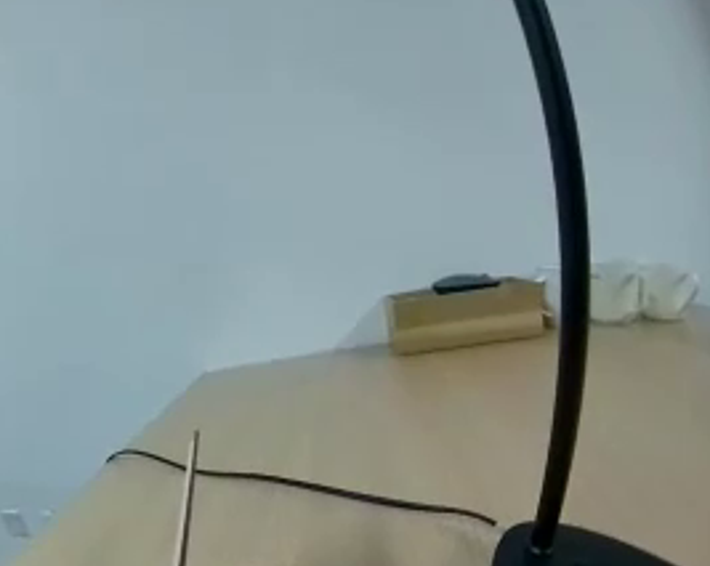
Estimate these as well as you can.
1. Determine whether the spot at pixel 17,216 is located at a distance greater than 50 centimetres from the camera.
Yep.
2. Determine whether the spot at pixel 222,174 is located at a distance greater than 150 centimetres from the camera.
Nope.
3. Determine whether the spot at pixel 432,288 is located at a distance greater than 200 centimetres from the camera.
Nope.
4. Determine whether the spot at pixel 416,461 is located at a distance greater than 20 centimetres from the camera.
Yep.
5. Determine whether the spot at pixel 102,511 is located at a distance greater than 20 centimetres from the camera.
Yep.
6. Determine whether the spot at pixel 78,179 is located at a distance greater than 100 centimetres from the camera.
Nope.
